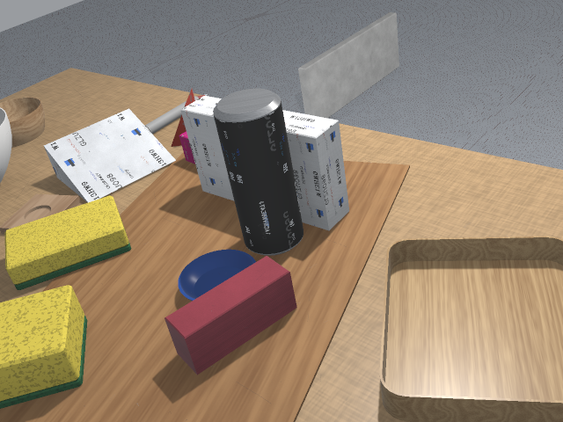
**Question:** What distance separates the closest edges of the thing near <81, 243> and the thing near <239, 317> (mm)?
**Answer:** 147 mm.

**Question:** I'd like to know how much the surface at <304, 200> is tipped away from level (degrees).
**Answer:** 90 degrees.

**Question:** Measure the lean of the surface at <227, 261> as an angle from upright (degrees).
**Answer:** 47 degrees.

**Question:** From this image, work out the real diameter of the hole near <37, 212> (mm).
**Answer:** 28 mm.

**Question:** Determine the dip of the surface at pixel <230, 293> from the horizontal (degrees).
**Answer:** 0 degrees.

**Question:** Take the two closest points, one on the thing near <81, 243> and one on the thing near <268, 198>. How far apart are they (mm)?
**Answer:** 108 mm.

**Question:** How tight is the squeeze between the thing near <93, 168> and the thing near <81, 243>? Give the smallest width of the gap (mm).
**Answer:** 46 mm.

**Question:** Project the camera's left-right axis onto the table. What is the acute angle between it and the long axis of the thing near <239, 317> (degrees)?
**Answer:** 38 degrees.

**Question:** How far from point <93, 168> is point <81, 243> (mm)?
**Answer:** 160 mm.

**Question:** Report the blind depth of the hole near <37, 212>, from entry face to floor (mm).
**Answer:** 3 mm.

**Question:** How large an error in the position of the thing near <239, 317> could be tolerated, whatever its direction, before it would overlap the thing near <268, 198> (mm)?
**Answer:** 42 mm.

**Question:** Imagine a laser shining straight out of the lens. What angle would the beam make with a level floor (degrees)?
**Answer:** 33 degrees.

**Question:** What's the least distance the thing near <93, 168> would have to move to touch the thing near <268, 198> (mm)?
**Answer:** 183 mm.

